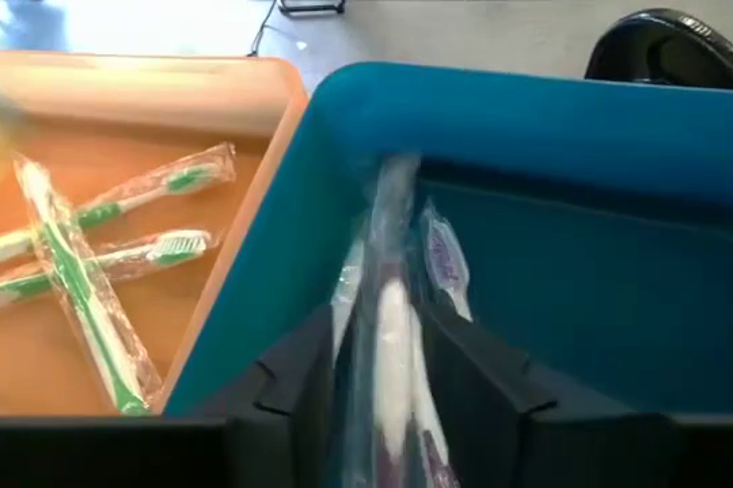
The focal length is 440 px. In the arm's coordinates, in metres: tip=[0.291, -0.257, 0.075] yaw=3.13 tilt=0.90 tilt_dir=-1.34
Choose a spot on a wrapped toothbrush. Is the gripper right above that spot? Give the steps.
Wrapped toothbrush: at (391, 326)
Spot straight below the gripper: (417, 367)
Gap right in the picture: about -0.008 m
Gap up in the picture: about 0.016 m
Picture right, in the arm's axes = (cos(yaw), sin(yaw)) = (cos(3.13), sin(3.13)) = (-1.000, 0.012)
Picture up, in the arm's axes = (-sin(yaw), cos(yaw)) = (-0.012, -1.000)
Move = gap right * picture right + gap up * picture up = -0.008 * (-1.000, 0.012) + 0.016 * (-0.012, -1.000) = (0.008, -0.016) m
New position = tip + move = (0.291, -0.257) + (0.008, -0.016) = (0.299, -0.273) m
Length of the move = sqrt(0.008^2 + (-0.016)^2) = 0.018 m
Lined up (within 0.02 m)? 0.018 < 0.02, so yes
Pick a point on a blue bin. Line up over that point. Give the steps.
Blue bin: at (606, 258)
Spot straight below the gripper: (417, 367)
Gap right in the picture: about 0.076 m
Gap up in the picture: about 0.045 m
Picture right, in the arm's axes = (cos(yaw), sin(yaw)) = (cos(3.13), sin(3.13)) = (-1.000, 0.012)
Picture up, in the arm's axes = (-sin(yaw), cos(yaw)) = (-0.012, -1.000)
Move = gap right * picture right + gap up * picture up = 0.076 * (-1.000, 0.012) + 0.045 * (-0.012, -1.000) = (-0.077, -0.044) m
New position = tip + move = (0.291, -0.257) + (-0.077, -0.044) = (0.214, -0.301) m
Length of the move = sqrt((-0.077)^2 + (-0.044)^2) = 0.089 m
Already lined up (within 0.02 m)? 0.089 >= 0.02, so no
